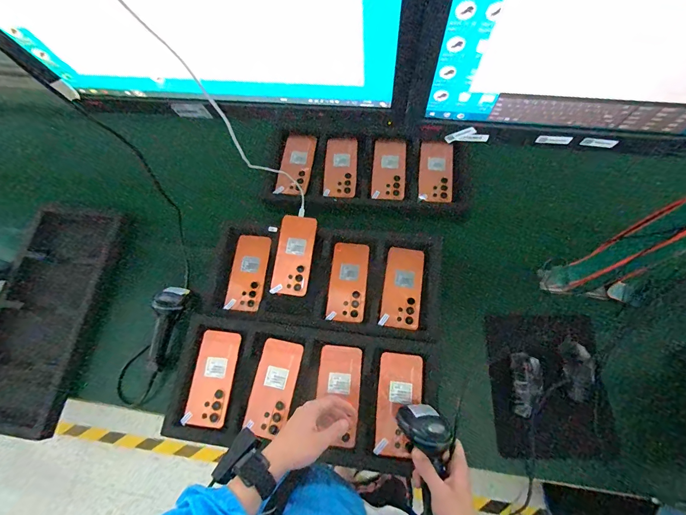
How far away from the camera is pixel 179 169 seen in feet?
2.377

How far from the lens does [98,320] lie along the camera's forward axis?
0.759 m

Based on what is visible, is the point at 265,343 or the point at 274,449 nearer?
the point at 274,449

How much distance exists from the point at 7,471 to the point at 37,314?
1249 millimetres

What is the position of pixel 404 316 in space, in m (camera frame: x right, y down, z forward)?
(0.127, 0.122, 0.705)

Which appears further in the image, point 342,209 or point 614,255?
point 342,209

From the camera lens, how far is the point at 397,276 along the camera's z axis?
2.413 ft

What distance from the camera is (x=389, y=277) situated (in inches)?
28.97

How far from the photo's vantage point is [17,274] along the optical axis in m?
0.798

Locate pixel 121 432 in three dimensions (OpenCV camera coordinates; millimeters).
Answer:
(-914, 725, 1400)

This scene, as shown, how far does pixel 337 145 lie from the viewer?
86.6 centimetres

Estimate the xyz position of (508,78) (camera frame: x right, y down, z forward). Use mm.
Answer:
(135, -146, 278)

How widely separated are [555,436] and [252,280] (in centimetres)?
66.8

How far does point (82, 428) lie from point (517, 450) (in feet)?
5.451

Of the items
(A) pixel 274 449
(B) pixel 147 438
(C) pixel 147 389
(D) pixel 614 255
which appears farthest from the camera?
(B) pixel 147 438

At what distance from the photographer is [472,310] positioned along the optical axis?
72.9 centimetres

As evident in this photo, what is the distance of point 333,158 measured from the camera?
85.1 cm

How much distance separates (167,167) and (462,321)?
0.704 m

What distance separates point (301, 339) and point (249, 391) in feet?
0.451

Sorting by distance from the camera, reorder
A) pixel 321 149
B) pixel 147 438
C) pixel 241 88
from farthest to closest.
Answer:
pixel 147 438
pixel 321 149
pixel 241 88

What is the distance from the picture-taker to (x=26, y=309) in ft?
2.543

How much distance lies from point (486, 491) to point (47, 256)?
62.59 inches

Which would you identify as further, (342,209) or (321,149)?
(321,149)
